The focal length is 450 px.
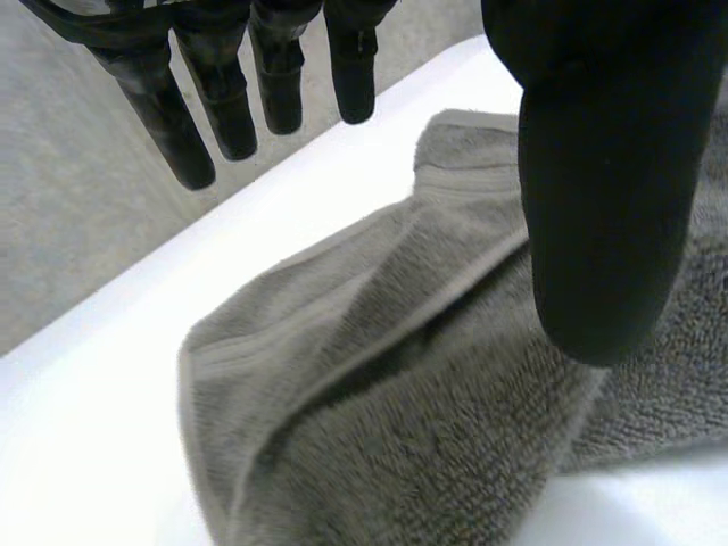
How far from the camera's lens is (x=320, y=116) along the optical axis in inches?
30.32

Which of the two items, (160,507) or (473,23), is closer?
(160,507)

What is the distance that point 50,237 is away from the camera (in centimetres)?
56.7

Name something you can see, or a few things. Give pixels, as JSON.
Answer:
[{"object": "towel", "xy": [398, 432]}]

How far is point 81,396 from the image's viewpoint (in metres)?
0.428

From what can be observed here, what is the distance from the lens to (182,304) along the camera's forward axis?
48.7 centimetres

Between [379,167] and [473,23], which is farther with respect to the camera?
[473,23]

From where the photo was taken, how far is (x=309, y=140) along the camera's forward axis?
0.763 meters

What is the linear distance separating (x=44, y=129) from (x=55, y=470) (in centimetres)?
41.1

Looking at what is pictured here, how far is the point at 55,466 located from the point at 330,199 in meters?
0.376

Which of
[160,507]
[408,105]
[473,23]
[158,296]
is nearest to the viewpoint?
[160,507]

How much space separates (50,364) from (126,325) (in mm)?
92

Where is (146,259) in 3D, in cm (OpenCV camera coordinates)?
(-30.7, -2.4, 62.4)

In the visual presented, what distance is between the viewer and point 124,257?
62.2 cm

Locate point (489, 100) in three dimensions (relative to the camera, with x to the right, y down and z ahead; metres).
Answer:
(0.169, -0.239, 0.603)

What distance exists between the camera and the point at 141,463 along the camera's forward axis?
13.52 inches

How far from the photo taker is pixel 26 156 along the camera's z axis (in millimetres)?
540

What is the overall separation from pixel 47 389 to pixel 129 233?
0.243 meters
